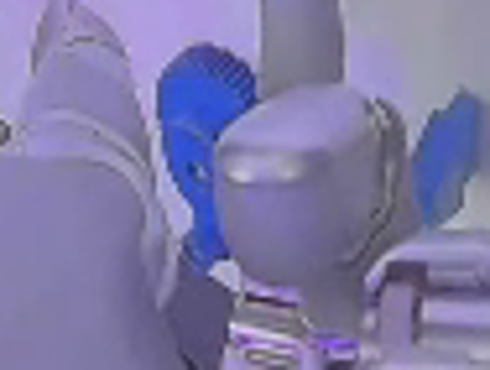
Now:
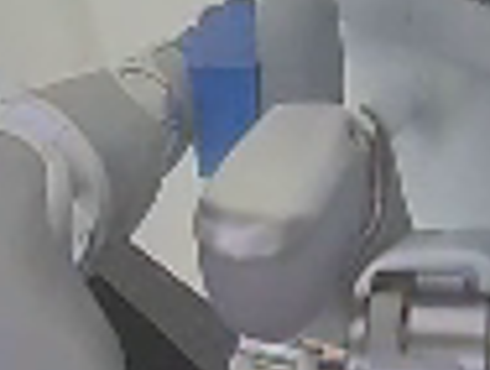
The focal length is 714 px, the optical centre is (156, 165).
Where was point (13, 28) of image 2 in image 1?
out of view
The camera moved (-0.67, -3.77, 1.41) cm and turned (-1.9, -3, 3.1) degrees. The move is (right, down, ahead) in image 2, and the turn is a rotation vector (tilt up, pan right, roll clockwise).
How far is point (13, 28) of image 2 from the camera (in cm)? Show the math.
In image 1: out of view, so can't triangulate
Depth ≈ 29.2 cm
